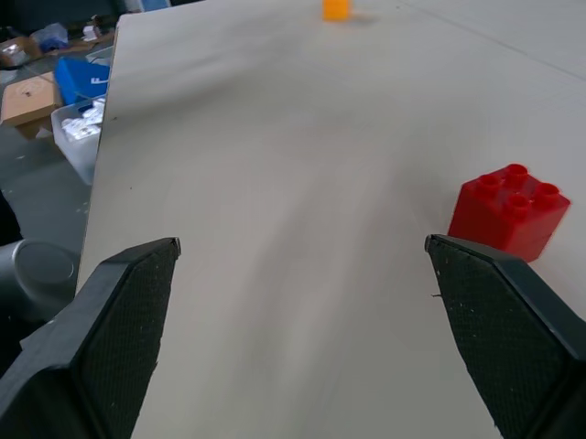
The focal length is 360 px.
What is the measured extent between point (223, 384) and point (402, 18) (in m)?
0.465

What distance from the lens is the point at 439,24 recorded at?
41.9 cm

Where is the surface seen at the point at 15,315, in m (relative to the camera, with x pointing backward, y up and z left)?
(-0.354, -0.096, 0.270)

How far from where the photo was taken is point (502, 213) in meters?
0.153

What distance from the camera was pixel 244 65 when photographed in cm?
39.1

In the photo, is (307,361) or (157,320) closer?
(157,320)

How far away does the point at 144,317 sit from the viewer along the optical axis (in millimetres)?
77

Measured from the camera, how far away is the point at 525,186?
16.1 cm

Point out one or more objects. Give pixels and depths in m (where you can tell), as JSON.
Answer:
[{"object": "red cube", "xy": [507, 212], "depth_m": 0.152}, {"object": "orange-yellow cube", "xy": [337, 10]}]

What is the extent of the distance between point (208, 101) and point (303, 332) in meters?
0.252

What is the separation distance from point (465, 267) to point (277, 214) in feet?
0.466

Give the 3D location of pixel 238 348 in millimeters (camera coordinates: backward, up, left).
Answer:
(-159, -57, 22)

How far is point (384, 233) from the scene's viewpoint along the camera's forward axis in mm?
196

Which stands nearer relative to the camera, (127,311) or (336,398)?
(127,311)

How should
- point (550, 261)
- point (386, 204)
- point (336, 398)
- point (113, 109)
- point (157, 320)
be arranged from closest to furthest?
point (157, 320) → point (336, 398) → point (550, 261) → point (386, 204) → point (113, 109)

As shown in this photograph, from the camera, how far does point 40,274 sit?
38.1 centimetres

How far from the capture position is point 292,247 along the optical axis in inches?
7.76

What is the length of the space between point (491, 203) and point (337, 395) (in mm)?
104
